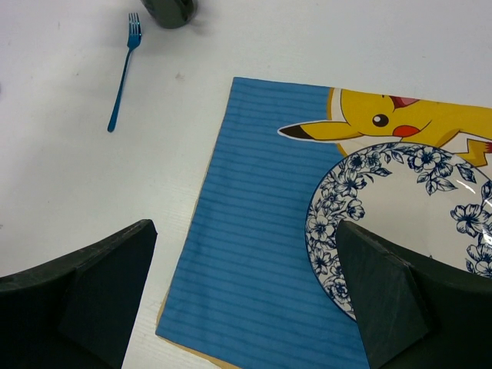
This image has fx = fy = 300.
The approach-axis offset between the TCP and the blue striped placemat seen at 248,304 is 4 cm.
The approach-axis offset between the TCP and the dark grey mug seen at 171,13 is 43 cm.
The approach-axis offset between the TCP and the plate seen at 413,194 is 14 cm.
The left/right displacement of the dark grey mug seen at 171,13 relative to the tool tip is 12 cm to the left.
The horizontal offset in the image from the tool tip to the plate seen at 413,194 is 20 cm to the right.
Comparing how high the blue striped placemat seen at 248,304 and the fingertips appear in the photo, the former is lower.
